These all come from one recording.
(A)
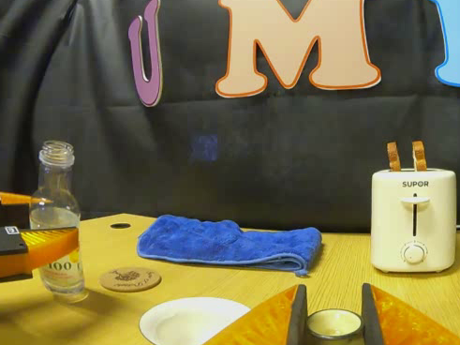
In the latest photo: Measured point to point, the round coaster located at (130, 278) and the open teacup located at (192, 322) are 23.9 cm apart.
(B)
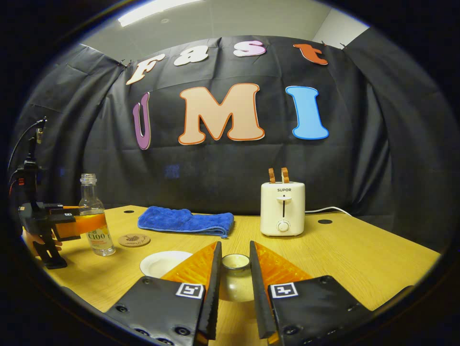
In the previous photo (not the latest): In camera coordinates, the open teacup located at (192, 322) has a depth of 21.4 cm.
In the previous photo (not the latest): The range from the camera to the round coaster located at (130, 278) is 41.6 cm.
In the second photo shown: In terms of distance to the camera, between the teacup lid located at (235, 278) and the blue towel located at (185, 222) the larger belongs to the blue towel.
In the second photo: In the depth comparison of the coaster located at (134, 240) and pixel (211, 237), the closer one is the coaster located at (134, 240).
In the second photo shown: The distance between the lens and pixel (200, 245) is 35.7 cm.
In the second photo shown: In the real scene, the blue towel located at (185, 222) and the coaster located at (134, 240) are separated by 19.4 cm, point to point.
